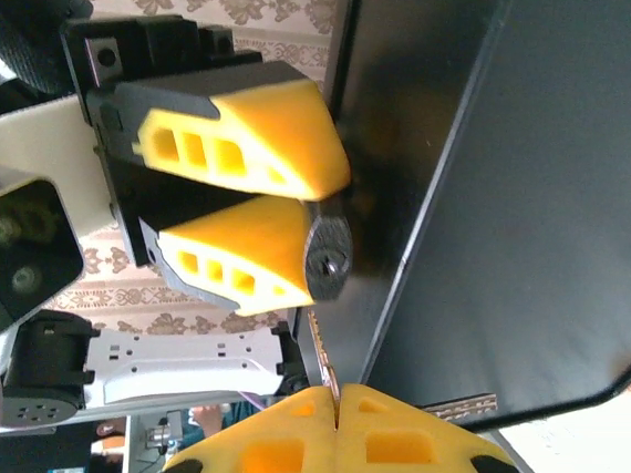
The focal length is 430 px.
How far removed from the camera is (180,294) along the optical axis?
2.622 feet

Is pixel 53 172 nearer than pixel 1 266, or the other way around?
pixel 1 266

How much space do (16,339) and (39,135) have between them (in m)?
0.33

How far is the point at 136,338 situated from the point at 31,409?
0.10 metres

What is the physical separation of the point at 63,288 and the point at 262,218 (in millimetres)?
73

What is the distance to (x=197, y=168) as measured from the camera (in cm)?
13.0

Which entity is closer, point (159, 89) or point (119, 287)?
point (159, 89)

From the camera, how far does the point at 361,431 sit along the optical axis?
70mm

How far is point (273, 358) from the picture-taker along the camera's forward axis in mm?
477

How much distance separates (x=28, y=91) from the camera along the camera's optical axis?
8.62 inches

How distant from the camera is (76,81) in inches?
5.91

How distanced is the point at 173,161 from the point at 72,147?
0.05 metres

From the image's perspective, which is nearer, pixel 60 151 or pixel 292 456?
pixel 292 456

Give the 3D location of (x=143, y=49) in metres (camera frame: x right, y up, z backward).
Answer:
(-0.061, 0.066, -0.154)

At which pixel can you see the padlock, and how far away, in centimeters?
(329, 248), 11.6 centimeters

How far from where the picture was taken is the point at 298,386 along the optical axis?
1.574ft

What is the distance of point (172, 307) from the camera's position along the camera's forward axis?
80.1 centimetres

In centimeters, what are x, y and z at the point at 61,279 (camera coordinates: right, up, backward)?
(-8.7, -1.5, -15.1)
